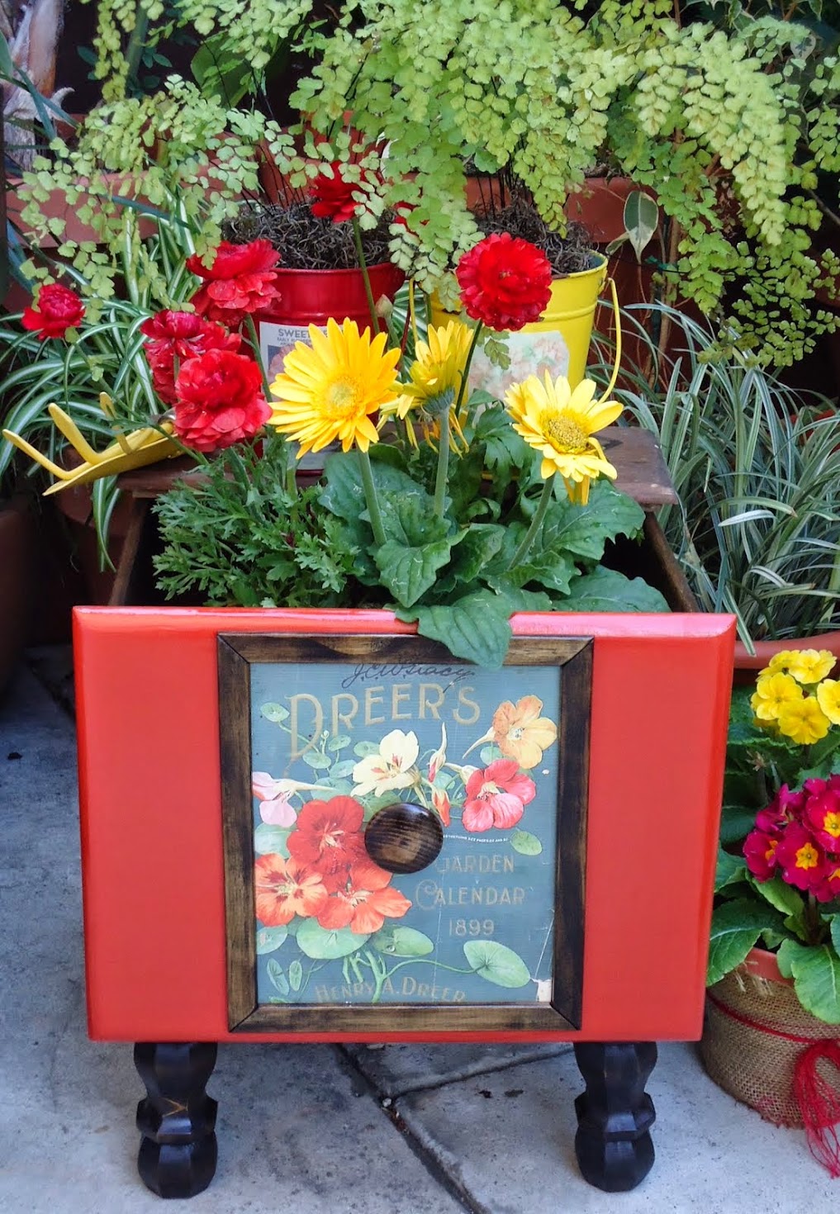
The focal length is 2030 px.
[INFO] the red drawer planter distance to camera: 1.33 m
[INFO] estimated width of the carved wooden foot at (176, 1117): 0.05 m
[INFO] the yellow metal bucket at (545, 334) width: 0.13 m
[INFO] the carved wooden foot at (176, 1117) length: 0.11 m
